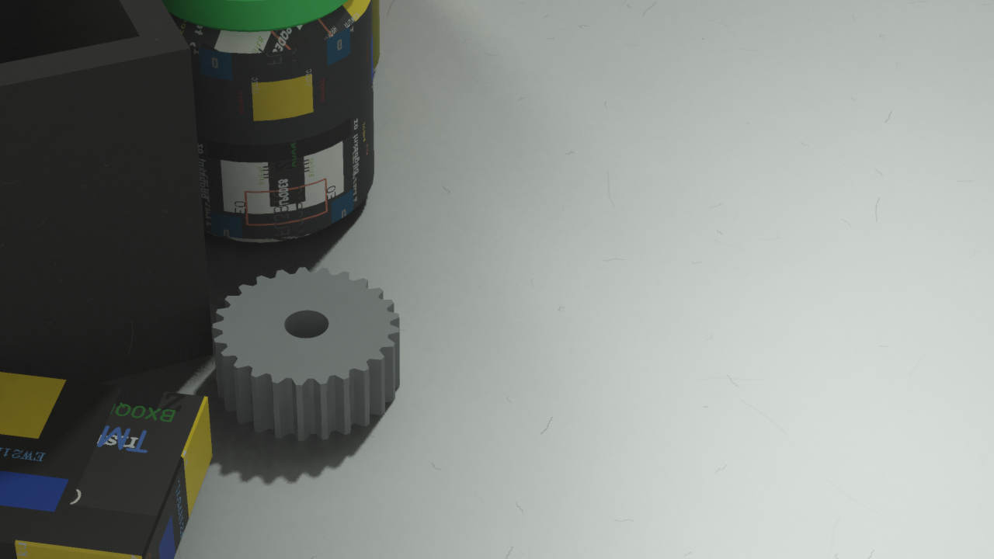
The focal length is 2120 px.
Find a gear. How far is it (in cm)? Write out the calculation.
Position in the image: (307, 353)
Endpoints: (214, 354), (399, 354)
Apparent size = 399 − 214 = 185 px
Real size ≈ 5.9 cm
Depth = focal length × real size ÷ apparent size = 2120 × 5.9 ÷ 185 = 67.6 cm
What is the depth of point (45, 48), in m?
0.811
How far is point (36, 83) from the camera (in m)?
0.623
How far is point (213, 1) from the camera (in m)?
0.698
